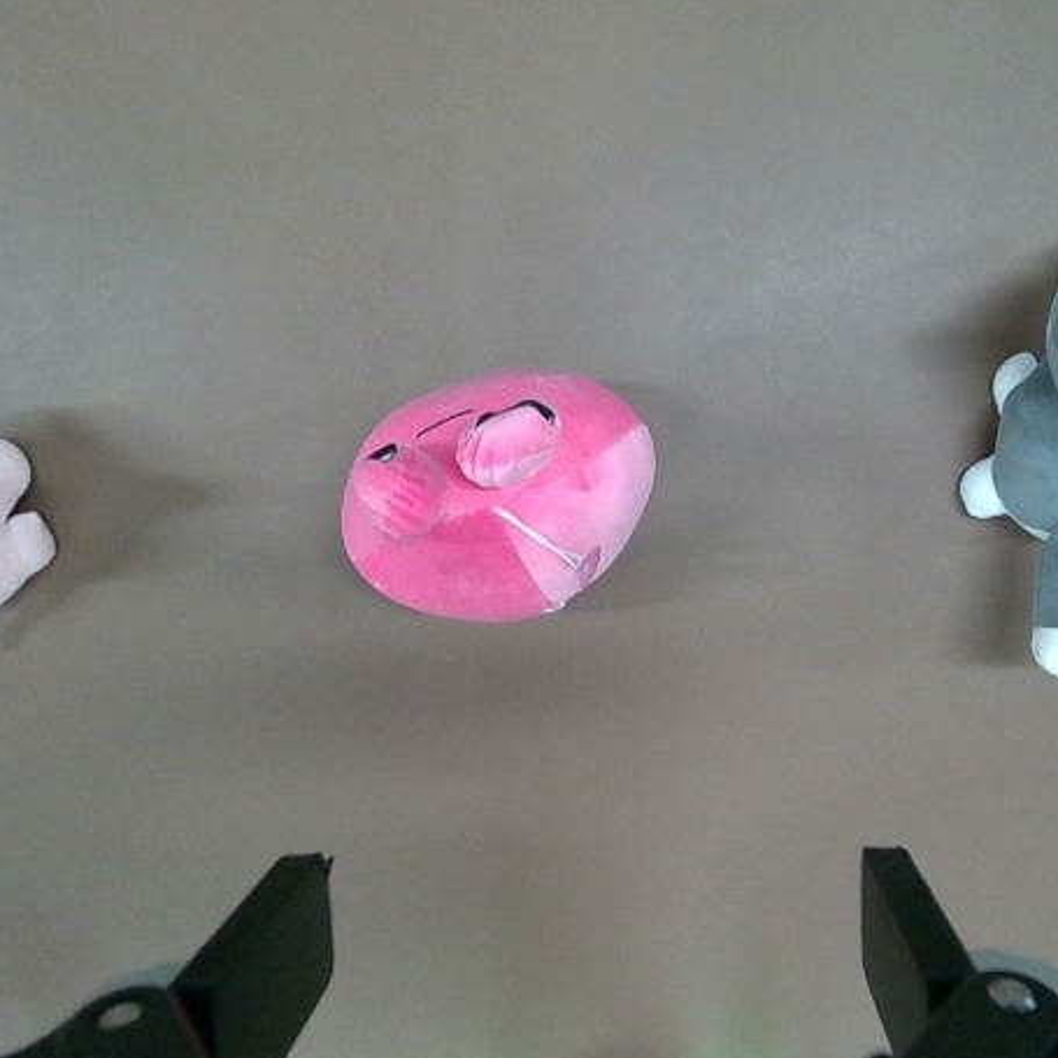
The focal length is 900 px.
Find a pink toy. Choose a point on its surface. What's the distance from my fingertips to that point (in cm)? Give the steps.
Where the fingertips would meet: pixel (597, 866), depth ~ 16.4 cm
Pink toy: pixel (498, 489), depth ~ 46.4 cm
Ahead = object depth - fingertip depth = 46.4 - 16.4 = 30.0 cm
Right of the fingertips ~ -7.0 cm
Down from the fingertips ~ -8.5 cm
Straight-line distance = sqrt(ahead**2 + right**2 + down**2) = sqrt(30.0**2 + (-7.0)**2 + (-8.5)**2) = 32.0 cm
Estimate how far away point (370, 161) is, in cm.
58.3
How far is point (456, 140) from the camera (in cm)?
58.0
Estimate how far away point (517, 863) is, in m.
0.664
